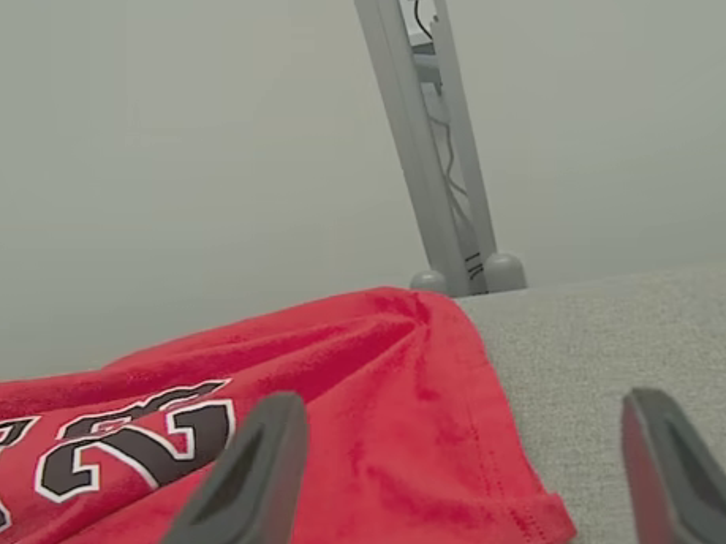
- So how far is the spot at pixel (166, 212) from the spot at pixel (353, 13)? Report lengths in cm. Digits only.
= 27.5
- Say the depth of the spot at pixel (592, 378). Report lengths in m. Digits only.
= 0.342
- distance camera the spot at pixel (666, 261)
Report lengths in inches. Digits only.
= 28.7
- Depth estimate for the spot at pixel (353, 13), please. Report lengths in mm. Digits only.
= 678
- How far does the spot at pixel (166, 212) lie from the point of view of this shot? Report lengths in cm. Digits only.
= 80.3
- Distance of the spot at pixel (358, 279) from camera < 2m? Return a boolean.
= True
